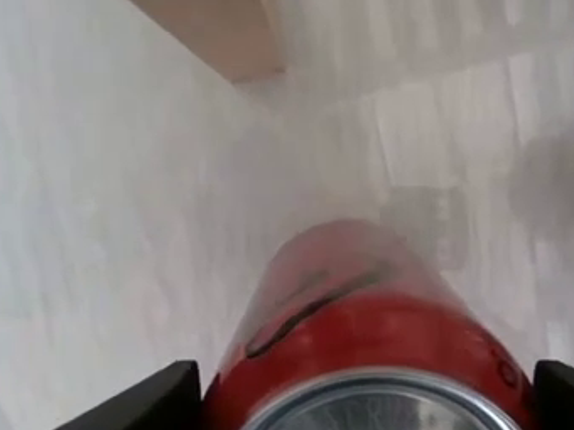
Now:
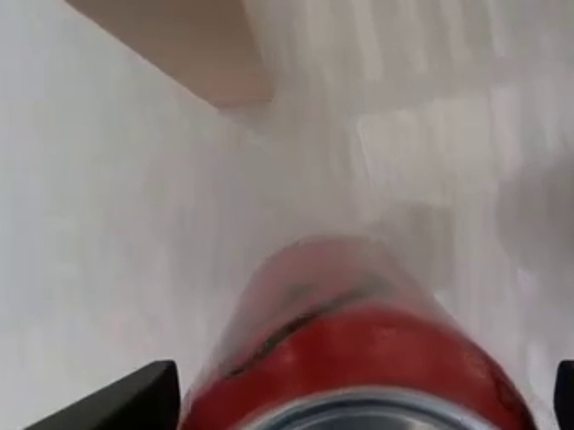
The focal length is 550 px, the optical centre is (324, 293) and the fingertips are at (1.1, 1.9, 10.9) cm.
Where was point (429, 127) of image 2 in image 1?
[440, 102]
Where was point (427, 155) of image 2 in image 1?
[439, 131]
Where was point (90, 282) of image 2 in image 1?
[112, 263]
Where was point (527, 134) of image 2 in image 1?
[536, 106]
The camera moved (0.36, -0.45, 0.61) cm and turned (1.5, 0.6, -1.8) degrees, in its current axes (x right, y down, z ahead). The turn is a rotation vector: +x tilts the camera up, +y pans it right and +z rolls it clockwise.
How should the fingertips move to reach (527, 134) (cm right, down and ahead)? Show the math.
In image 1: (536, 106)
Lens distortion: small
Corrected for the turn = (536, 106) rotated by (-1.5, -0.6, 1.8) degrees = (533, 129)
Disparity in x = 533 - 527 = 6 px, too small to triangulate
Depth ≈ 18.4 cm
Right of the camera = (x - centre x) * depth / focal length = (527 - 324) * 18.4 / 550 = 6.8 cm
Down from the camera = (y - centre y) * depth / focal length = (134 - 293) * 18.4 / 550 = -5.3 cm
From the fingertips = (right, down, depth) - fingertips = (6.8, -5.3, 18.4) - (1.1, 1.9, 10.9) = (5.7, -7.2, 7.5) cm
Between the fingers? no
